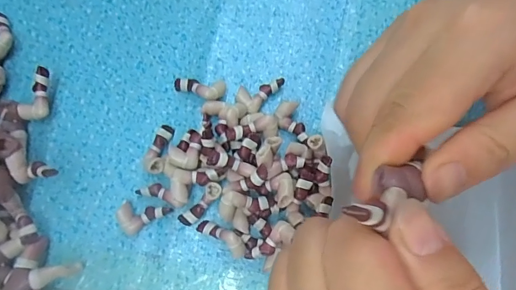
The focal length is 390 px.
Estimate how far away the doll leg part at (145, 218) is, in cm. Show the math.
Endpoints: (124, 233), (168, 205)
Real size ≈ 2.8 cm
Size in pixels = sqrt((168 - 124)^2 + (233 - 205)^2) = 52 px
Depth = focal length * real size / size in pixels = 390 * 2.8 / 52 = 21.0 cm
